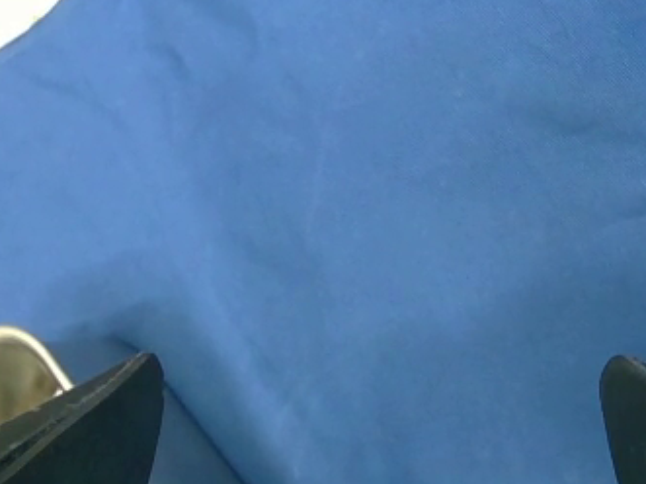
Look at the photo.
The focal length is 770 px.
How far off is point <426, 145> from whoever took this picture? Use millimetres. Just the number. 215
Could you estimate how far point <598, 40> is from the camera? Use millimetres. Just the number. 191
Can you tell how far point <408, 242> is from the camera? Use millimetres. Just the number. 218
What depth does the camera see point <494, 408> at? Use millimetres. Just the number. 203
